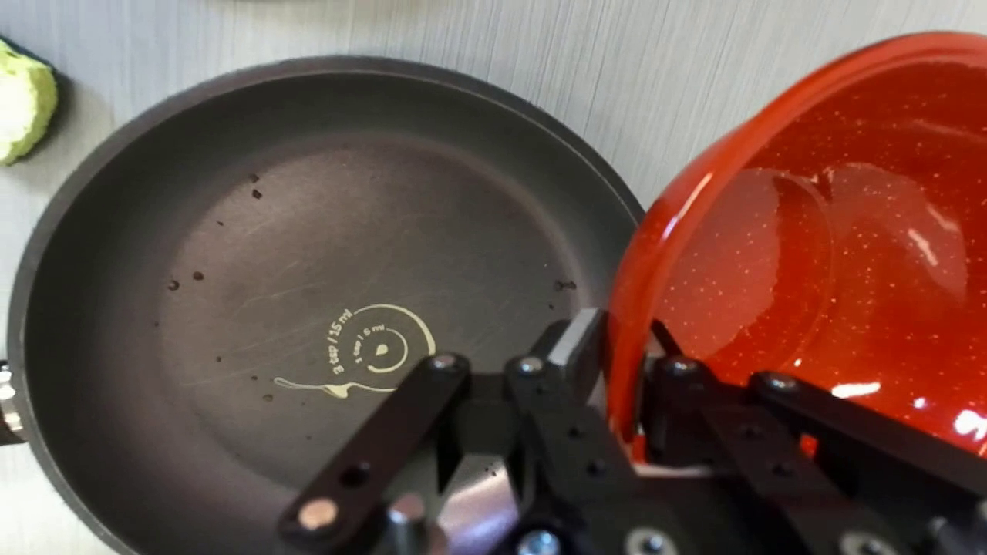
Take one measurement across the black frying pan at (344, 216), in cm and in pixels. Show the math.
True size ≈ 27.5 cm
Opposite edges: (39, 457), (519, 99)
Size in the image = sqrt((519 - 39)^2 + (457 - 99)^2) = 599 px
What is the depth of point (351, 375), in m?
0.333
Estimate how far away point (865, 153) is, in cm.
19.0
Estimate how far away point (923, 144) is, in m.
0.181
